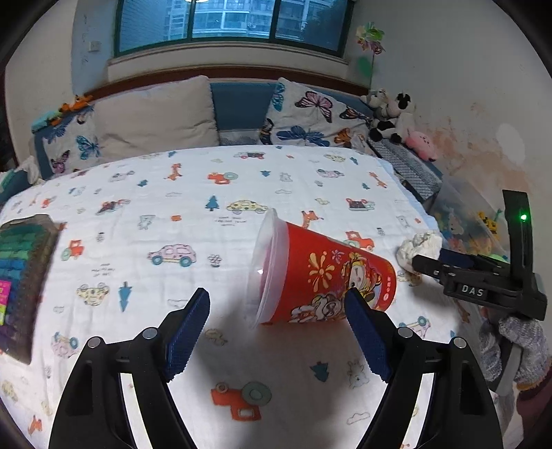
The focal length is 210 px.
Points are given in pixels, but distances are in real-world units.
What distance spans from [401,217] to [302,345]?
0.876 feet

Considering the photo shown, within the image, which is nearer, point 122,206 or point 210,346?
point 210,346

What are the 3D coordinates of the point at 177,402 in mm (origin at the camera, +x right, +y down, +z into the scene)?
(-76, 128, 113)

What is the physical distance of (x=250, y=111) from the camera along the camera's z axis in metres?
0.938

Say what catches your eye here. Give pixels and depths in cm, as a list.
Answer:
- wad (419, 244): 21.5 cm
- white patterned blanket (207, 193): 27.7 cm
- red printed cup (321, 280): 13.0 cm

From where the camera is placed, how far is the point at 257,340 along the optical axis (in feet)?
0.527

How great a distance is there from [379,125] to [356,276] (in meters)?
1.277

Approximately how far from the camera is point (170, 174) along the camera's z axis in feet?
0.989

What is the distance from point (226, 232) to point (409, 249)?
0.221 metres

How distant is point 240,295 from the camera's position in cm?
18.7

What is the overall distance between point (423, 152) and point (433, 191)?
0.915 feet

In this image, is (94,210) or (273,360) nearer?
(273,360)

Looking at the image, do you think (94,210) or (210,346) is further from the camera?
(94,210)

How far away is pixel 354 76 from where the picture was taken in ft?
4.485

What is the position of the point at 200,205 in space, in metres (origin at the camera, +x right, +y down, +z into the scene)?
(-0.096, -0.039, 0.260)

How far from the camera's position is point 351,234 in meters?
0.260

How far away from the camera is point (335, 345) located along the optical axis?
6.42 inches

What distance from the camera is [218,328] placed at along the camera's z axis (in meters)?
0.163
